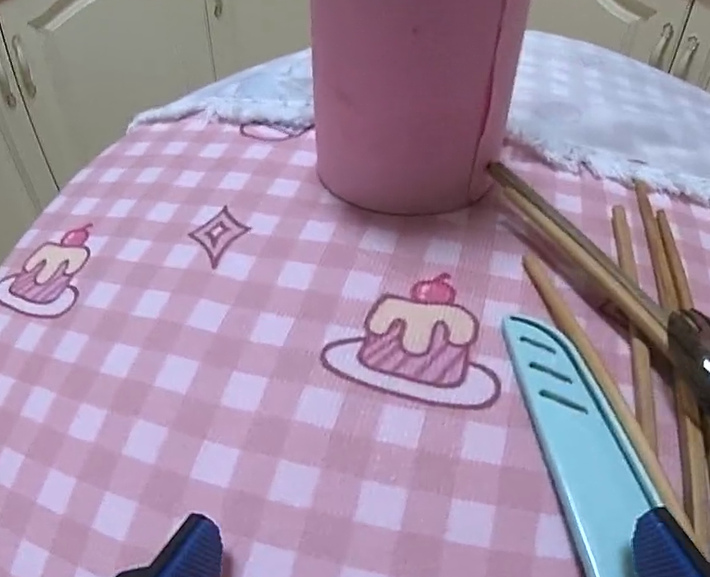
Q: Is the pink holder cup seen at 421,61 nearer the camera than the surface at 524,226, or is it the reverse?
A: pink holder cup seen at 421,61
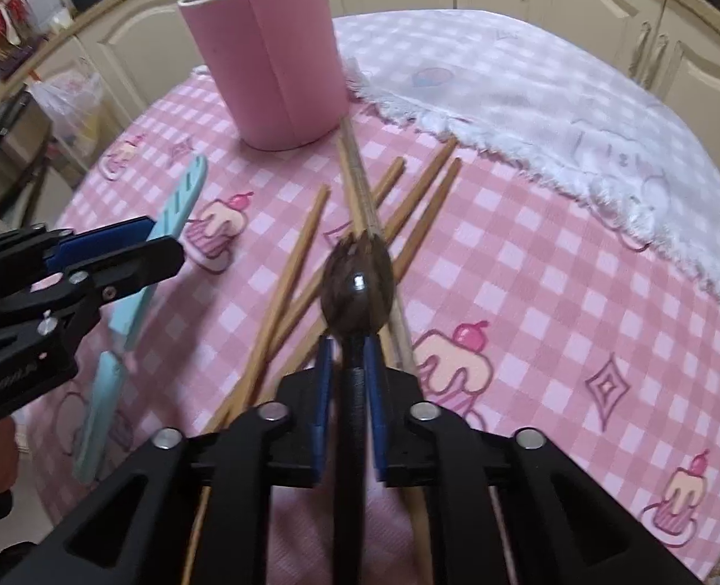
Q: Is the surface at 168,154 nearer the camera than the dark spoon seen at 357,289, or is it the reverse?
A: dark spoon seen at 357,289
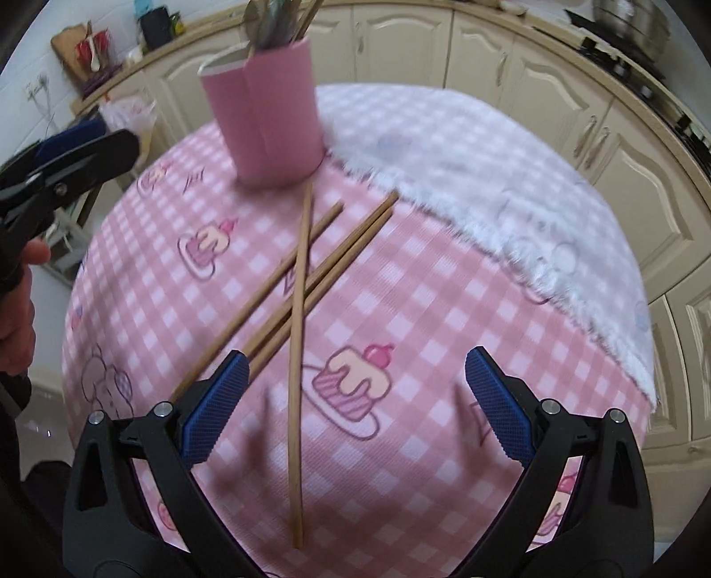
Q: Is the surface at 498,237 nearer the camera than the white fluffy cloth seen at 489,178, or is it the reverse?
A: surface at 498,237
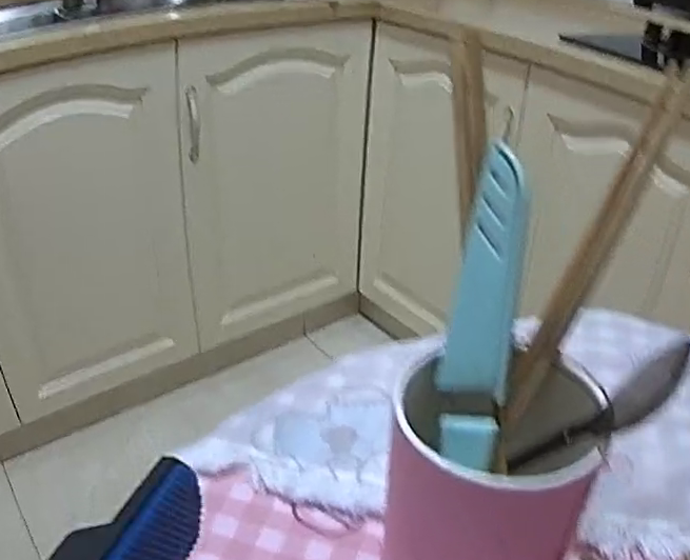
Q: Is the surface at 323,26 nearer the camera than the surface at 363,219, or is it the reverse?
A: surface at 323,26
